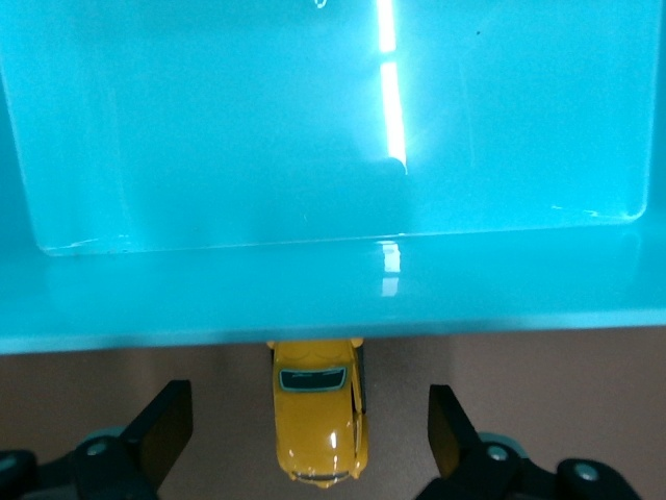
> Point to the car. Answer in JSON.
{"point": [317, 427]}
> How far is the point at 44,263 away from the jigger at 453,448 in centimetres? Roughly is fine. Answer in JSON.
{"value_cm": null}
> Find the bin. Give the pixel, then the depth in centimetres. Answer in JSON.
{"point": [312, 135], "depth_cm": 19}
